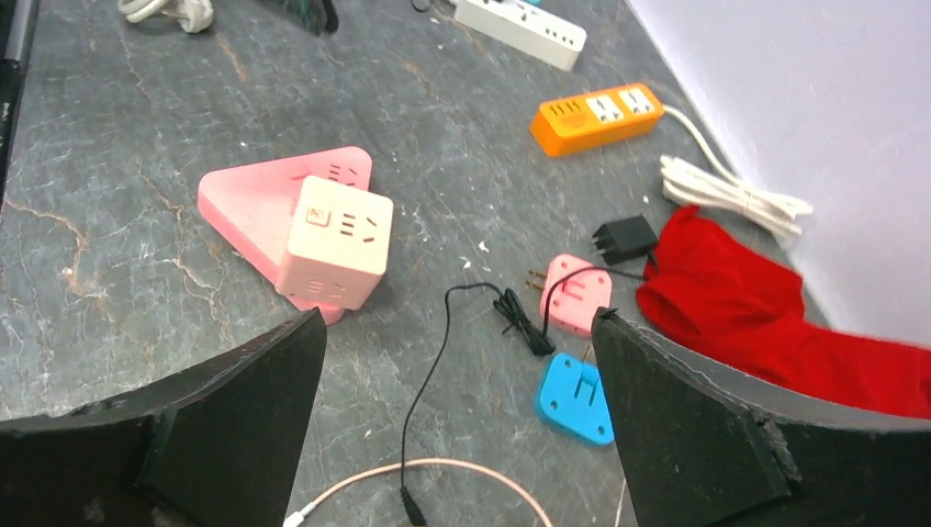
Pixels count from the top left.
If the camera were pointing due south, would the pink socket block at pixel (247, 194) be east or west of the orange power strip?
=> east
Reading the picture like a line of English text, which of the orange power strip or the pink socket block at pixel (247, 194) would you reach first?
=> the pink socket block
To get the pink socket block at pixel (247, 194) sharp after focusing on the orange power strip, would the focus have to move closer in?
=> yes
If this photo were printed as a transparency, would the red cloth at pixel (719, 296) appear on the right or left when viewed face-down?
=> left
